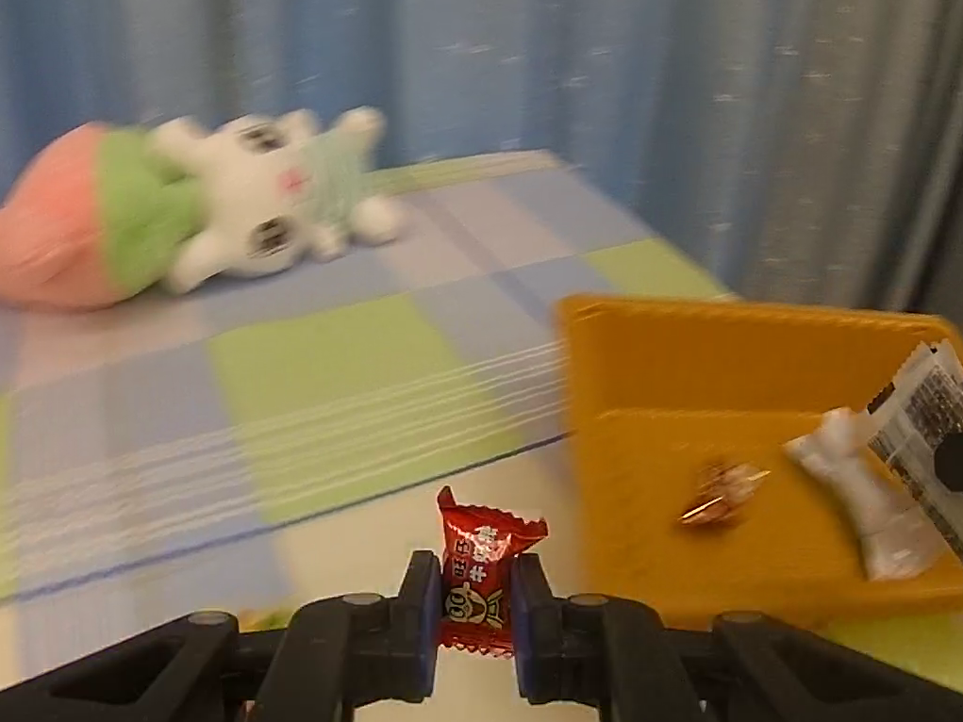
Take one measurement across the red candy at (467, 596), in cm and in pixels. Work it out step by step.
Real span ≈ 3.3 cm
Endpoints: (452, 649), (494, 508)
Span in the image = √((494 - 452)² + (649 - 508)²) = 147 px
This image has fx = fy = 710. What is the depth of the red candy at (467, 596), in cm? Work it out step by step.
Depth = focal length · real span / span in the image = 710 · 3.3 / 147 = 15.9 cm
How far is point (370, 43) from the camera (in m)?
0.700
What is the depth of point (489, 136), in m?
0.766
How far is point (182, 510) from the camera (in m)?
0.351
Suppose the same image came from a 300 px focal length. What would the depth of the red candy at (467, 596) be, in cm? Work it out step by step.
Depth = focal length · real span / span in the image = 300 · 3.3 / 147 = 6.7 cm
